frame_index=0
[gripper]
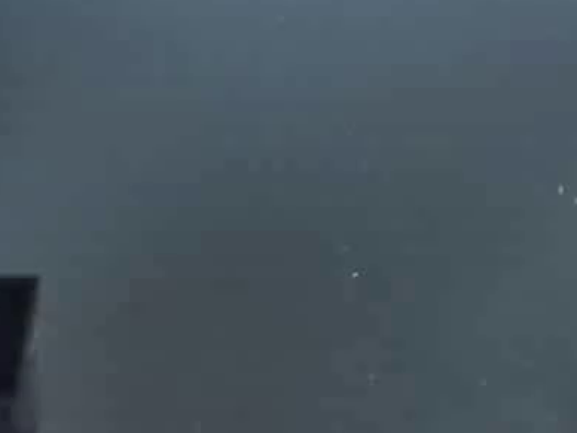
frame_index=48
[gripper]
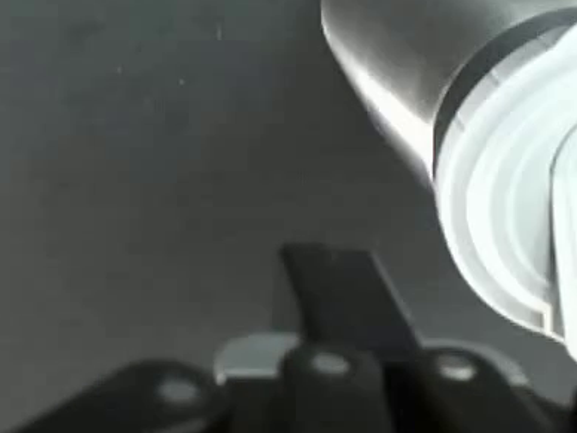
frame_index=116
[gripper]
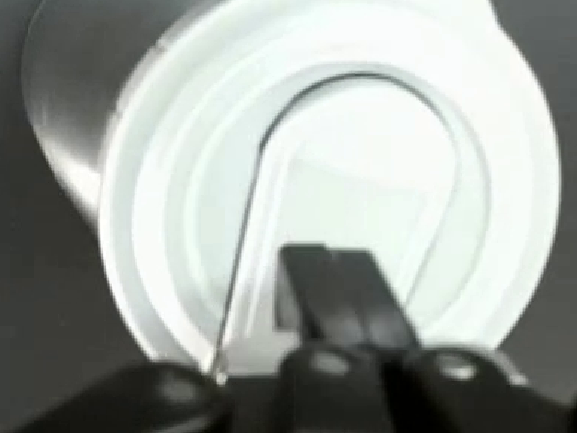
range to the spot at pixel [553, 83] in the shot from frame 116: 48 centimetres.
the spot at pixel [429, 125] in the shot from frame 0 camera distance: 51 centimetres.
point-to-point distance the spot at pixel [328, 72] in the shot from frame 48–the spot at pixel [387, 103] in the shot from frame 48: 14 centimetres.
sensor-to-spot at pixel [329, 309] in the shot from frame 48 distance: 15 centimetres.
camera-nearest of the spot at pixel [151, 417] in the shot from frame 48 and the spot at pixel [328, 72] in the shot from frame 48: The spot at pixel [151, 417] in the shot from frame 48.
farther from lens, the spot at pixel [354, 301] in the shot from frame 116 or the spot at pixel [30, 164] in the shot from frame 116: The spot at pixel [30, 164] in the shot from frame 116.
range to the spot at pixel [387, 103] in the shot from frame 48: 38 centimetres.
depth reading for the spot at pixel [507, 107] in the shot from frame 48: 28 centimetres.
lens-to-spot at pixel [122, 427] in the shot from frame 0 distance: 53 centimetres.
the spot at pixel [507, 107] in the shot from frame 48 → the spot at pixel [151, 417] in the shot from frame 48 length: 18 centimetres.
